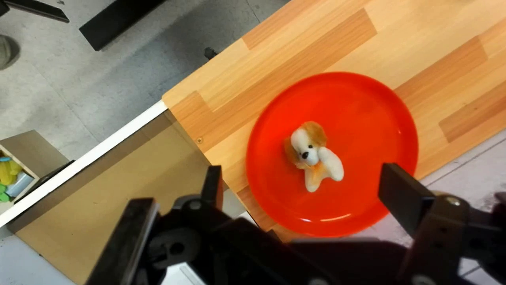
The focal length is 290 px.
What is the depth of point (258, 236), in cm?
8.9
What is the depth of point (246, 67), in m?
0.300
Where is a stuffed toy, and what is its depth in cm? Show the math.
Pixel: (313, 158)
Opposite edges: (297, 129), (324, 177)
Size in pixels = √((324 - 297)² + (177 - 129)²) = 55 px
Actual size ≈ 5.4 cm
Distance = focal length · actual size / size in pixels = 290 · 5.4 / 55 = 28.5 cm
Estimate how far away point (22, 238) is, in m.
0.431
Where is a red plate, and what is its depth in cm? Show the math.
Pixel: (343, 100)
Opposite edges: (283, 226), (377, 81)
Size in pixels = √((377 - 283)² + (226 - 81)²) = 173 px
Actual size ≈ 17.4 cm
Distance = focal length · actual size / size in pixels = 290 · 17.4 / 173 = 29.2 cm
